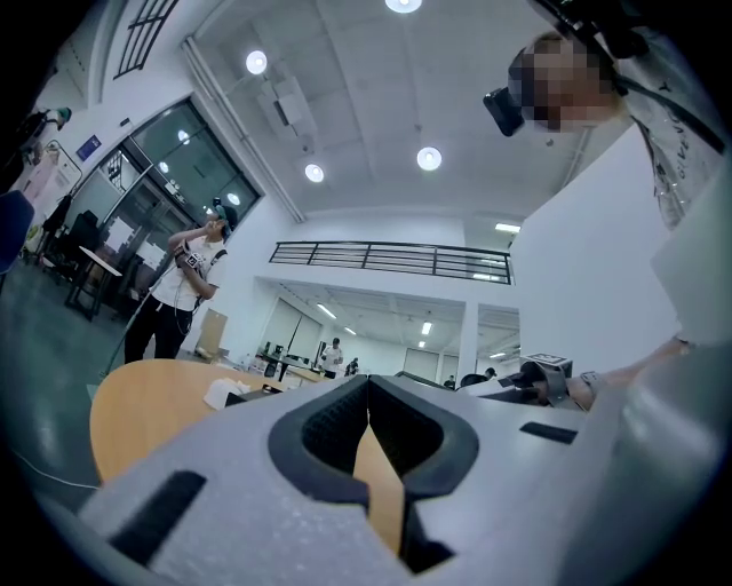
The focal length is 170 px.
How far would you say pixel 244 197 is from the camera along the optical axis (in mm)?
3736

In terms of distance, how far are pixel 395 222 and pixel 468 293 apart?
275.3 centimetres

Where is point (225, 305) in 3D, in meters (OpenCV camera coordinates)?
(-3.569, 0.309, 3.659)

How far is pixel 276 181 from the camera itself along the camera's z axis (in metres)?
4.001

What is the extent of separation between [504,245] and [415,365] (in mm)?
5330

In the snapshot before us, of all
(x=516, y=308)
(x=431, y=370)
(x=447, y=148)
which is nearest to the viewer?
(x=516, y=308)

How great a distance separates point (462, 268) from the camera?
11.227 feet

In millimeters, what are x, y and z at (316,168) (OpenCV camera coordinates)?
(-1295, -3177, 3770)

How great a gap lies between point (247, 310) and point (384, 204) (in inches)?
199.03

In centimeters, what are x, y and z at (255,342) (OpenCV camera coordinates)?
(-340.0, 153.0, 464.2)

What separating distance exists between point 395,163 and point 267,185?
359.5 centimetres

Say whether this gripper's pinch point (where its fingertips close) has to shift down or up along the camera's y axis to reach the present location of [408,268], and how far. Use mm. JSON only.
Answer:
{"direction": "up", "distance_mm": 587}

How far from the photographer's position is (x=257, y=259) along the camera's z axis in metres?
4.437

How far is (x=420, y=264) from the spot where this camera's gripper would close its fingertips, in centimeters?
377.4

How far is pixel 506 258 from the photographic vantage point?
3.152 m

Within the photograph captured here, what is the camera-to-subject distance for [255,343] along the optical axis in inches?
182.97

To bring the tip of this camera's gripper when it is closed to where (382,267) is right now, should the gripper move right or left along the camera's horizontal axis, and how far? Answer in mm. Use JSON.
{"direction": "right", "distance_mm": 343}

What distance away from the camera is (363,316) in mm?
5455

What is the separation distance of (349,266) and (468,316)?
8.957ft

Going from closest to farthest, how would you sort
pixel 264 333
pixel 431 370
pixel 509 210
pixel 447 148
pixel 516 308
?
pixel 516 308
pixel 447 148
pixel 509 210
pixel 264 333
pixel 431 370

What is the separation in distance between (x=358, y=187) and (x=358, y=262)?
7.990 ft

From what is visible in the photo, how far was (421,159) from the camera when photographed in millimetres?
3252

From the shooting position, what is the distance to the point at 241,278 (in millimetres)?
4030

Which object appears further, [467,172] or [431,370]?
[431,370]

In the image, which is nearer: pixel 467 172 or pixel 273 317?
pixel 467 172

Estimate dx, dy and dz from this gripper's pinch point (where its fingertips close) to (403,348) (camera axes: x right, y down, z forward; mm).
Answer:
(1423, 2151, 6452)

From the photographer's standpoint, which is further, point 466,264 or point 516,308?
point 466,264
